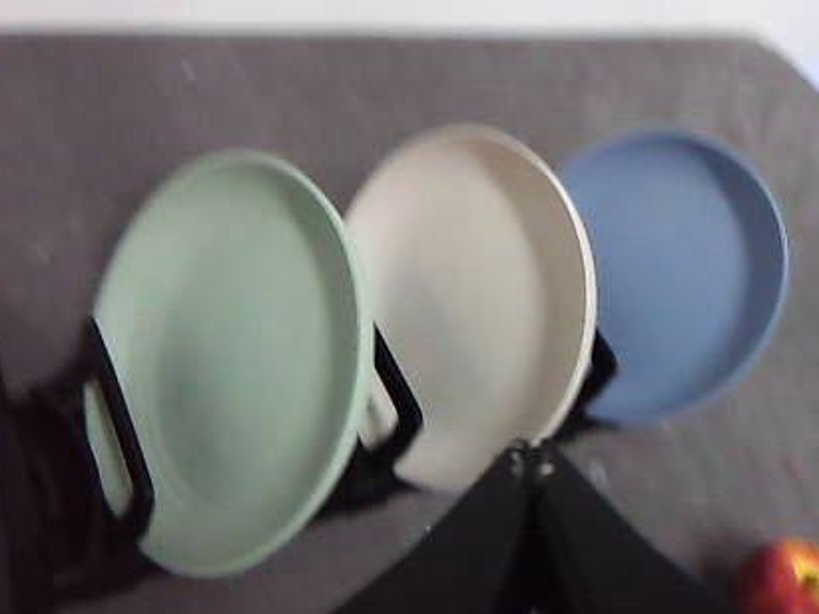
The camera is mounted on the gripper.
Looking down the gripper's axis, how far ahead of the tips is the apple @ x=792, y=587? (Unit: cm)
Approx. 30.0 cm
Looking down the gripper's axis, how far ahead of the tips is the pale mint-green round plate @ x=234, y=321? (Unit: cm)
Approx. 30.3 cm
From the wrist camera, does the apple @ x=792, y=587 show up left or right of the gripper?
Right
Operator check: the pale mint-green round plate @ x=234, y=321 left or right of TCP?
Left
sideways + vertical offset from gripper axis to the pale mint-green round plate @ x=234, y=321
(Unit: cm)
Left 14.8 cm, down 10.2 cm
